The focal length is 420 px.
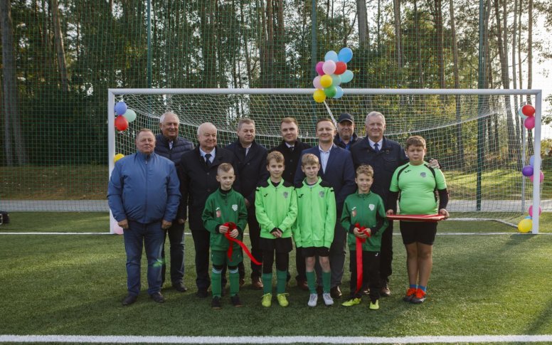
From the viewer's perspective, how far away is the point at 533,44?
19953 millimetres

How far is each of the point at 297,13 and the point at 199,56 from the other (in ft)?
10.3

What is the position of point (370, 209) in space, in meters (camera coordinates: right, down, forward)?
(0.81, 0.32, 3.55)

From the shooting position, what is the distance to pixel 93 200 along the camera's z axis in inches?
478

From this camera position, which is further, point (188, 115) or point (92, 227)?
point (188, 115)

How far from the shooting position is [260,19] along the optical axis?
12.4 meters

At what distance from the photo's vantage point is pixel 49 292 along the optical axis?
4.04 meters

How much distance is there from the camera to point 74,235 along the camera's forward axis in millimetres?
6895

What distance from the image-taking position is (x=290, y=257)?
17.9ft

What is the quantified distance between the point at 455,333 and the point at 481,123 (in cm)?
822

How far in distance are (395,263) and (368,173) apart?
6.69ft

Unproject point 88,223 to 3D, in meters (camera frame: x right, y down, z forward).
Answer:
(-3.66, 1.00, 8.12)

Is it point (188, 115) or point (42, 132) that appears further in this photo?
point (42, 132)

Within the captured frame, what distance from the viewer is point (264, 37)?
1198 centimetres

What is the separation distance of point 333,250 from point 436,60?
9686 millimetres

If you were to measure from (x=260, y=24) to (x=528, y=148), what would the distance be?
7777mm

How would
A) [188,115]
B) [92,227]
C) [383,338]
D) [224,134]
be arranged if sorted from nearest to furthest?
1. [383,338]
2. [92,227]
3. [188,115]
4. [224,134]

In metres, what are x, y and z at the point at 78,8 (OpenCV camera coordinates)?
(-6.92, -5.73, 14.59)

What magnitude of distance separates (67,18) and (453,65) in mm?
13528

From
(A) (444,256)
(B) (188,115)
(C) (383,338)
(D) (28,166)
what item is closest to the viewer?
(C) (383,338)

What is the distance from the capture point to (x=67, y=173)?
1409cm

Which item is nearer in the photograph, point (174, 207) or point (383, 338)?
point (383, 338)

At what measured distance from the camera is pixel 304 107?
9219mm
